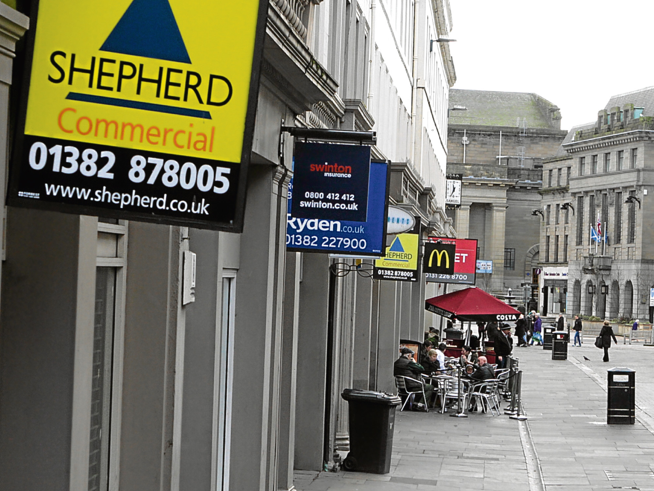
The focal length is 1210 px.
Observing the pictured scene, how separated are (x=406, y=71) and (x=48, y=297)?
91.8 ft

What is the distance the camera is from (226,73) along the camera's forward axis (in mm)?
4819

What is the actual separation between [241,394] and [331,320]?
24.6 feet

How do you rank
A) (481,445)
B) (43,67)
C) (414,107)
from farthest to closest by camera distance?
(414,107) > (481,445) > (43,67)

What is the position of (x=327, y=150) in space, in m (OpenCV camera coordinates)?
(0.01, -0.97, 12.32)

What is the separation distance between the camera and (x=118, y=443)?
23.1 feet

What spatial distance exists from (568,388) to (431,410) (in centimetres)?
1017

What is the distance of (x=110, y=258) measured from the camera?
679 cm

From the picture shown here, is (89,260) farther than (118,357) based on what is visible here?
No

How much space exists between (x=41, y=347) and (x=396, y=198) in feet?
63.0

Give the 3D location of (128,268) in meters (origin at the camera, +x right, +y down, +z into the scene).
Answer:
(-1.17, 0.13, 7.12)

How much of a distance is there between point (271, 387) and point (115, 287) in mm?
4239

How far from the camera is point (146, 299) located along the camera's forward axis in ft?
23.4

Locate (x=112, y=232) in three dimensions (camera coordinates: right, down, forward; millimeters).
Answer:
(-1214, -72, 6832)

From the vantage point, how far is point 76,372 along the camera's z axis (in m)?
5.50

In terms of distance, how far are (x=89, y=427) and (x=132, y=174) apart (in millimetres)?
1796

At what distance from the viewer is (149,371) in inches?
280

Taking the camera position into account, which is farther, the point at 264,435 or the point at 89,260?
the point at 264,435

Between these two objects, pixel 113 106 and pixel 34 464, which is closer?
pixel 113 106

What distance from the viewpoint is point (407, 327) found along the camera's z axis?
32.4 metres

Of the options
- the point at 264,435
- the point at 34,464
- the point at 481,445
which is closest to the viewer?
the point at 34,464

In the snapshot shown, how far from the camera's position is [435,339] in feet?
111

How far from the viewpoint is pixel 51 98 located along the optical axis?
179 inches
